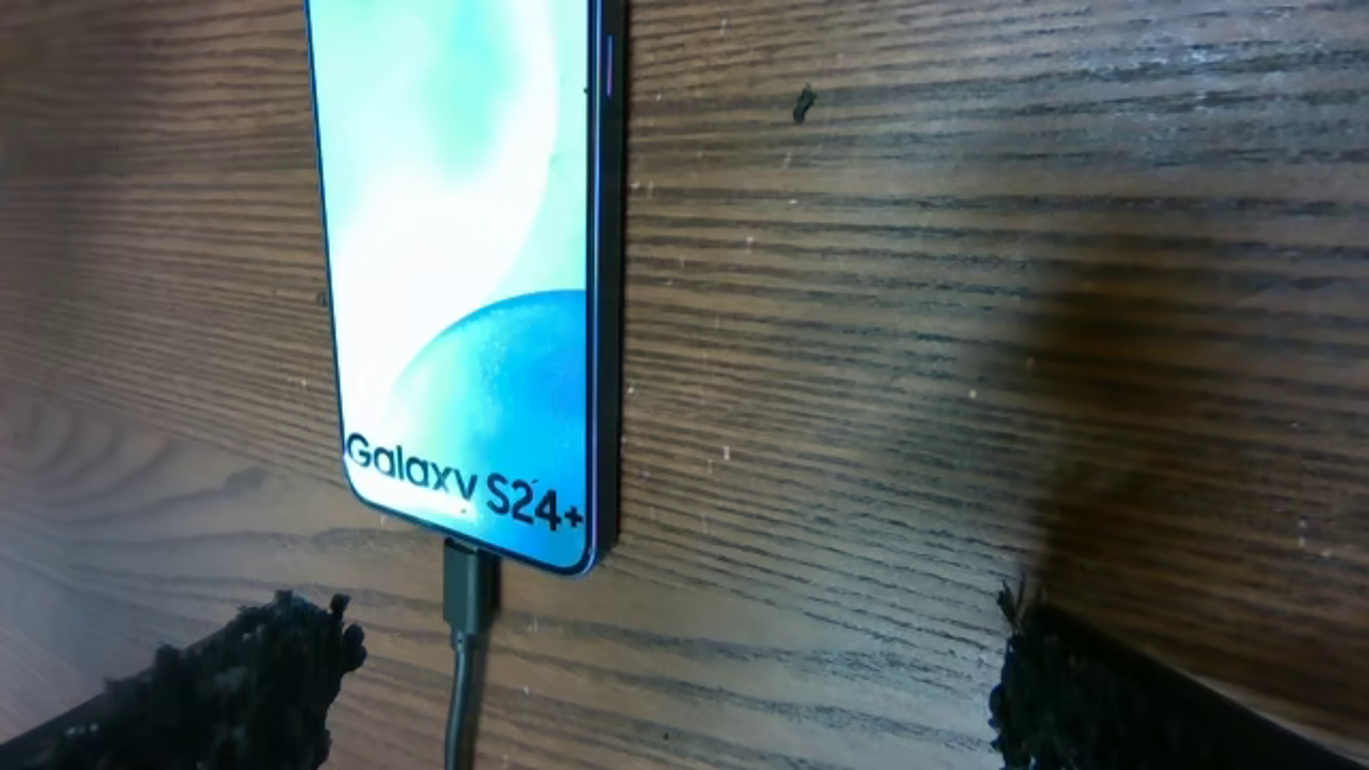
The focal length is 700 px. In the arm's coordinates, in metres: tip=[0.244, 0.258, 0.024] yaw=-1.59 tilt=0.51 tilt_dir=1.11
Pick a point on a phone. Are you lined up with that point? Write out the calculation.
Phone: pixel (467, 86)
Where the gripper would land: (766, 538)
Gap right in the image ≈ -0.059 m
Gap up in the image ≈ 0.080 m
Image right, in the arm's axes = (cos(yaw), sin(yaw)) = (cos(-1.59), sin(-1.59)) = (-0.019, -1.000)
Image up, in the arm's axes = (-sin(yaw), cos(yaw)) = (1.000, -0.019)
Move = gap right × image right + gap up × image up = -0.059 × (-0.019, -1.000) + 0.080 × (1.000, -0.019) = (0.081, 0.057) m
New position = tip + move = (0.244, 0.258) + (0.081, 0.057) = (0.325, 0.315) m
Distance to move = √(0.081² + 0.057²) = 0.099 m
Lined up (within 0.02 m)? 0.099 ≥ 0.02, so no
